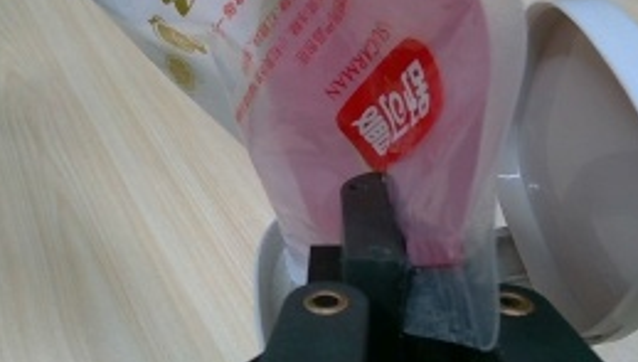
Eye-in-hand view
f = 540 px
Q: How far is the lid at pixel 609,158 from where the picture was taken?
A. 0.117 metres
B. 0.060 metres
A: A.
Q: how far the lid at pixel 609,158 from the spot at 82,230
A. 0.296 metres
B. 0.494 metres
A: A.
Q: Give me the direct distance from the spot at 592,274 to the spot at 528,338.
A. 0.013 metres
B. 0.075 metres
C. 0.042 metres
D. 0.023 metres
A: B.
